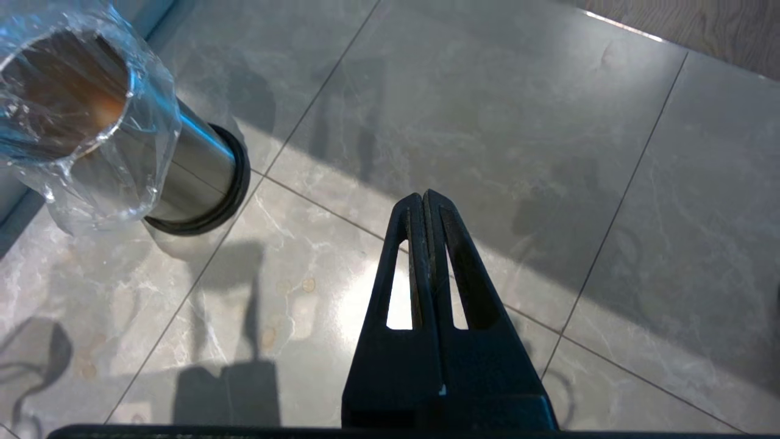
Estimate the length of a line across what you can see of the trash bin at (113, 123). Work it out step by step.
True size ≈ 21.4 cm
Opposite edges: (40, 192), (168, 72)
Size in pixels = sqrt((168 - 40)^2 + (192 - 72)^2) = 175 px
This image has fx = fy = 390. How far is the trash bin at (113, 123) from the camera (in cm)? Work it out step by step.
Distance = focal length * true size / size in pixels = 390 * 21.4 / 175 = 47.7 cm
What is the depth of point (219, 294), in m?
0.680
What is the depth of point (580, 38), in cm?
73.1
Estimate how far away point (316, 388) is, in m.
0.628
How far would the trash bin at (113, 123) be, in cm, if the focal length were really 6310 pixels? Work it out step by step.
Distance = focal length * true size / size in pixels = 6310 * 21.4 / 175 = 771.6 cm
